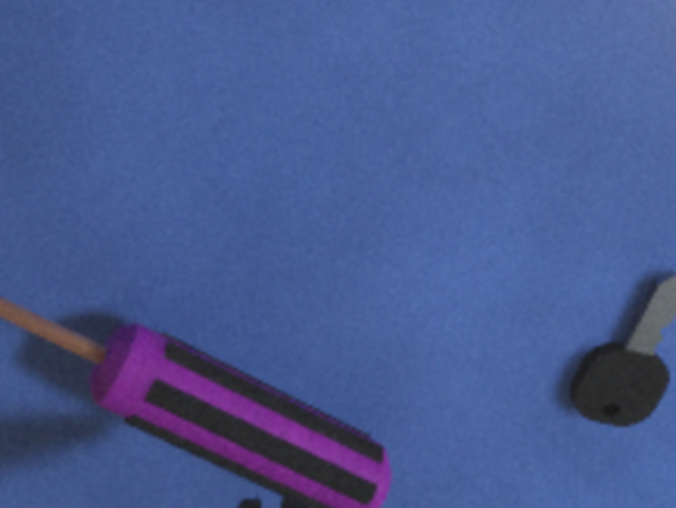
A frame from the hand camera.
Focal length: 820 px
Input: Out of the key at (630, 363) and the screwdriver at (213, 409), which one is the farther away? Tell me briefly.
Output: Looks like the key.
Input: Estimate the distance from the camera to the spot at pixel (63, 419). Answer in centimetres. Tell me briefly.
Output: Approximately 19.1 centimeters.
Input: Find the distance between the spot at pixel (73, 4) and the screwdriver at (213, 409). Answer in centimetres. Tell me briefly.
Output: approx 8.6 centimeters
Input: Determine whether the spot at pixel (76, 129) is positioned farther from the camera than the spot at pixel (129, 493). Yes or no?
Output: No
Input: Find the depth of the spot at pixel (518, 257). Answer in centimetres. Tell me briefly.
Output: Its depth is about 18.6 centimeters.
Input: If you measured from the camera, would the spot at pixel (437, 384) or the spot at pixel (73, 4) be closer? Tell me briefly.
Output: The spot at pixel (73, 4) is nearer.
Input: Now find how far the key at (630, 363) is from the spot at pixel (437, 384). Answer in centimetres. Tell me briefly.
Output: roughly 4.3 centimeters
